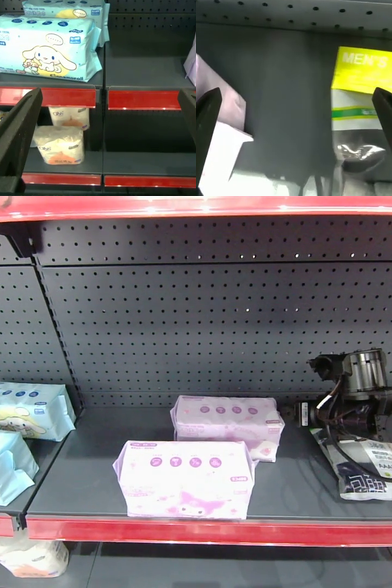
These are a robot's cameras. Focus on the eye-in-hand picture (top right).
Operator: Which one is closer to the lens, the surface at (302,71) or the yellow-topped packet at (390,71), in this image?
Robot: The yellow-topped packet at (390,71) is closest.
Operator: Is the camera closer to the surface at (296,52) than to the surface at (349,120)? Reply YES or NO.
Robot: NO
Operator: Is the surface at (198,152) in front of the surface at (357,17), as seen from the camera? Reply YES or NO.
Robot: YES
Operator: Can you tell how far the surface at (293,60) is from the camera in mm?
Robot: I'd estimate 218 millimetres.
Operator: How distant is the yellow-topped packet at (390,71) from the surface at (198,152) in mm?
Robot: Estimated: 163 millimetres.
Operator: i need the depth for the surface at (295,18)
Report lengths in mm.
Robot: I'd estimate 212 millimetres.
